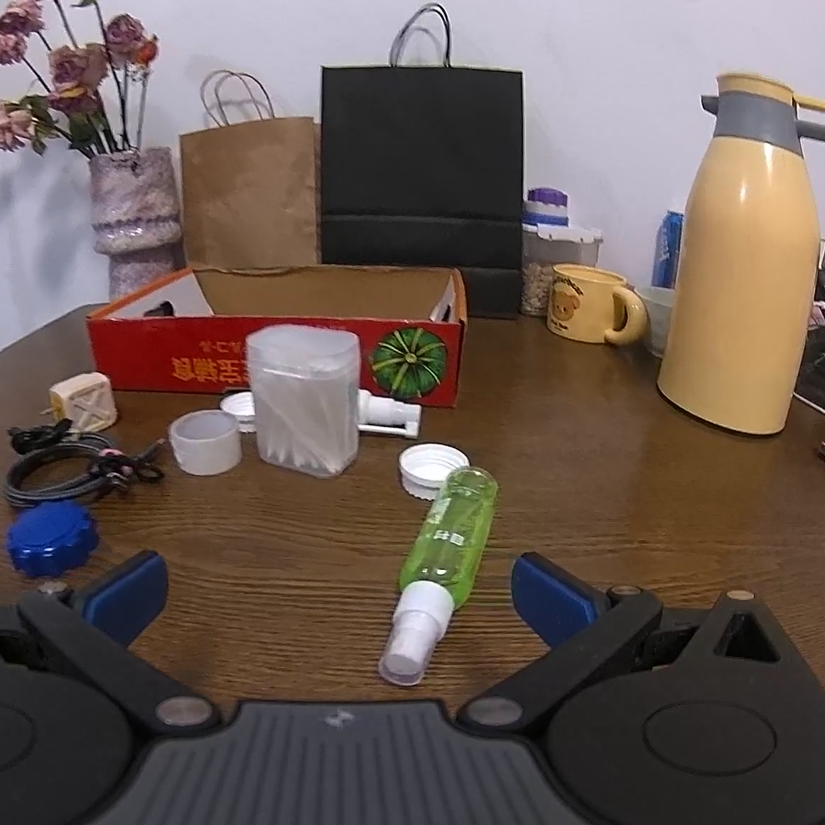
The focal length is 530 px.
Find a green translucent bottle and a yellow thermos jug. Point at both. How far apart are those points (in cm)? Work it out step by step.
Green translucent bottle: at (437, 577), depth ≈ 21.3 cm
Yellow thermos jug: at (749, 246), depth ≈ 31.0 cm
Difference across the image ≈ 35.3 cm
Depth difference = 31.0 - 21.3 = 9.7 cm
Distance = sqrt(difference across the image^2 + depth difference^2) = sqrt(35.3^2 + 9.7^2) = 36.6 cm
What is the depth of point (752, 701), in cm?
4.6
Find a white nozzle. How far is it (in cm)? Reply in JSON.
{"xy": [421, 619], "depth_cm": 19.6}
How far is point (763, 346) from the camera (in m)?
0.330
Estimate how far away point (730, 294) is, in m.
0.336
